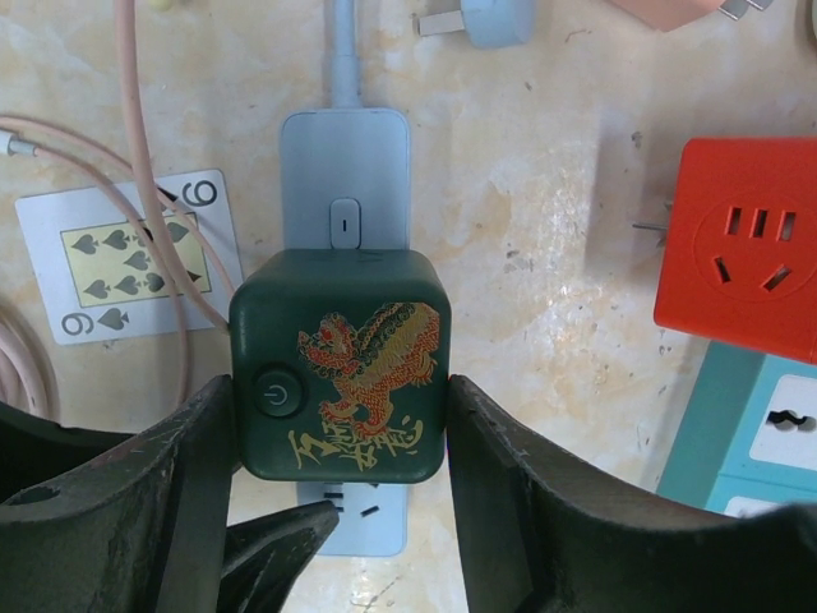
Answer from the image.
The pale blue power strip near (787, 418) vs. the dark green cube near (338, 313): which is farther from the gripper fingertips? The pale blue power strip.
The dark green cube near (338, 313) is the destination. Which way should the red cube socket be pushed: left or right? Left.
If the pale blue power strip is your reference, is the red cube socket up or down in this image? Up.
